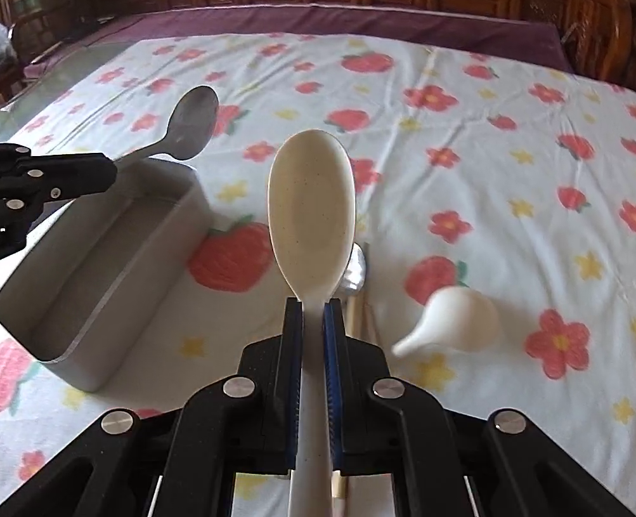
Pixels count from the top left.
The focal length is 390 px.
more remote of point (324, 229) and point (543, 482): point (324, 229)
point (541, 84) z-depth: 0.464 m
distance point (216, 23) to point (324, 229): 1.263 m
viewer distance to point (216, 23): 1.089 m
